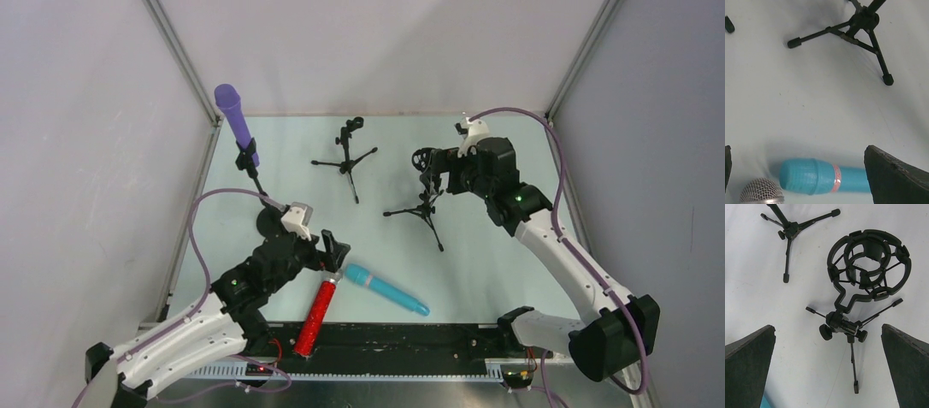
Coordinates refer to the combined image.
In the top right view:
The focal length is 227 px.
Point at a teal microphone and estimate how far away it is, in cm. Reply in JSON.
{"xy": [818, 176], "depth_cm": 26.5}
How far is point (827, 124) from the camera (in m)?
0.342
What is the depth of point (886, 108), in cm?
39.4
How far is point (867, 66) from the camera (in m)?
0.407
